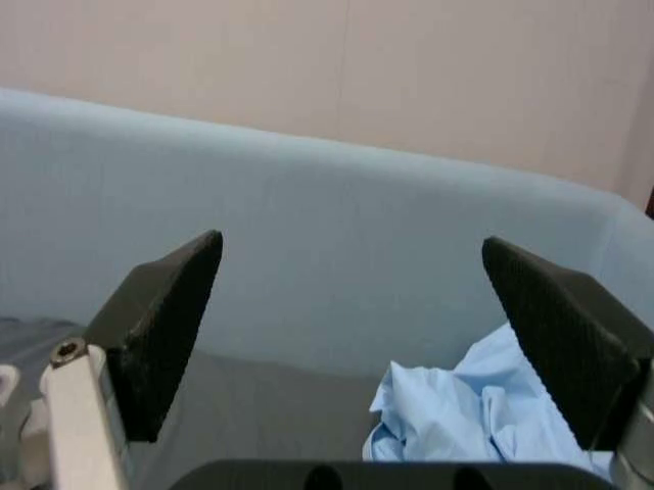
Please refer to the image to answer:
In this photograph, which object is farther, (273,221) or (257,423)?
(273,221)

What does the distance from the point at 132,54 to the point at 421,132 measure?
2.359 feet

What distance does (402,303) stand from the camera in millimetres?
733

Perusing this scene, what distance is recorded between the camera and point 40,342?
0.609 metres

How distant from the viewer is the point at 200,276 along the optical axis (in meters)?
0.109

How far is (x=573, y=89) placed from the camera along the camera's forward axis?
2.628 ft

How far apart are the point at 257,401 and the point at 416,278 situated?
38.3cm

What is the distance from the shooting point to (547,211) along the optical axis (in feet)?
2.300

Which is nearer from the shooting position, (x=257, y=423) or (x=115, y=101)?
(x=257, y=423)

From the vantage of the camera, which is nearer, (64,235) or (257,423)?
(257,423)

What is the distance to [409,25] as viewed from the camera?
771mm

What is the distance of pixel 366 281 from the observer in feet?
2.382

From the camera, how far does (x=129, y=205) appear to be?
71.0 cm

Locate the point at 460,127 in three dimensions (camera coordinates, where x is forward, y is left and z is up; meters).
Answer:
(0.821, -0.339, 0.226)

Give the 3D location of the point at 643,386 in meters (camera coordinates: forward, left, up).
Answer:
(0.072, -0.070, -0.023)

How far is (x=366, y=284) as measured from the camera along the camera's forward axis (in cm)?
72.7

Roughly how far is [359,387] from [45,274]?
723 mm

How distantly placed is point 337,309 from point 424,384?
12.20 inches

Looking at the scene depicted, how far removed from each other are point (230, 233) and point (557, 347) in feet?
2.226

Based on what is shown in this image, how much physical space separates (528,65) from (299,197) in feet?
1.988

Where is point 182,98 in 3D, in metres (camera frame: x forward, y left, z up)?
(0.811, 0.351, 0.277)
